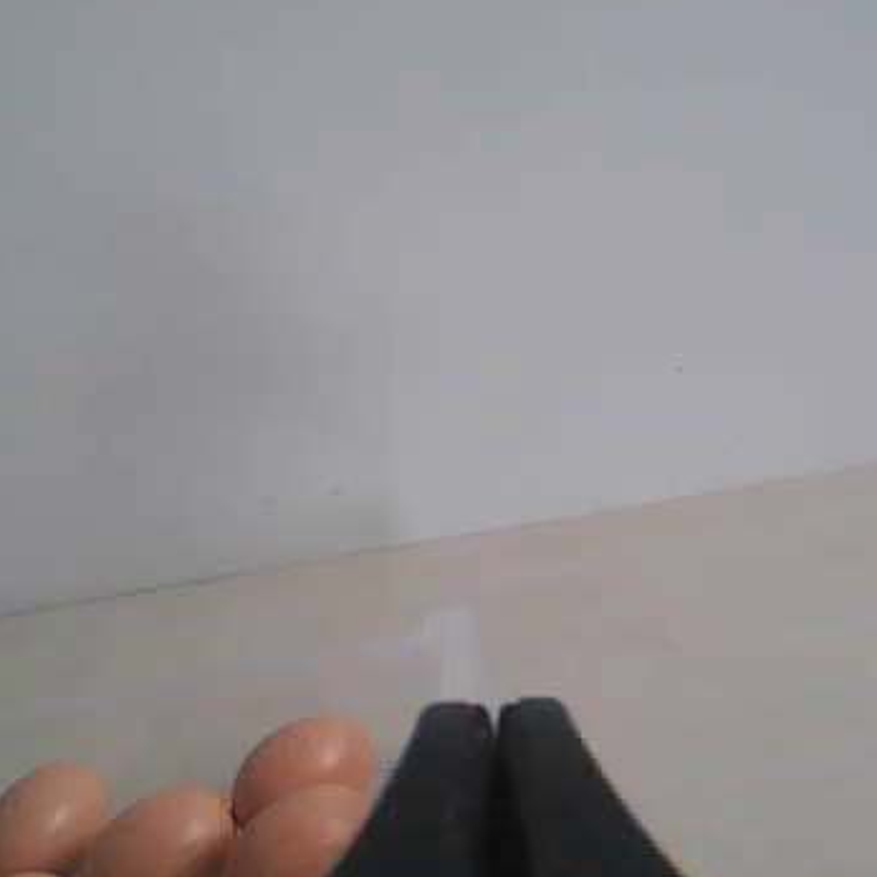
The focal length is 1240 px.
- Next target the eggs seen at <155, 847>: what gripper-frame move gets the fingertips there?
- The fingertips will meet the eggs seen at <155, 847> after a gripper-frame move of 0.111 m to the left, 0.213 m down and 0.264 m forward.
